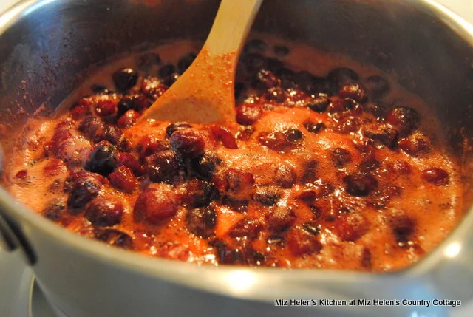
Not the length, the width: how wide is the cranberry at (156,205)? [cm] Roughly 1.4 cm.
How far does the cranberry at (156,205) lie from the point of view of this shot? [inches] It's roughly 10.1 in from the lens.
